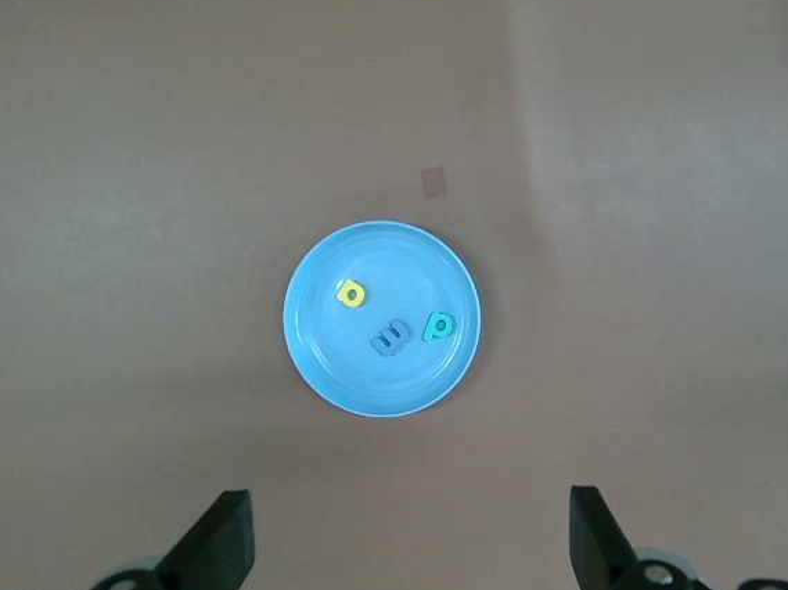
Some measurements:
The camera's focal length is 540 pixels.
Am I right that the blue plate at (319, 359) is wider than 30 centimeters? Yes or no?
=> no
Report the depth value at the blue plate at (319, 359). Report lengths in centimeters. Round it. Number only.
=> 56
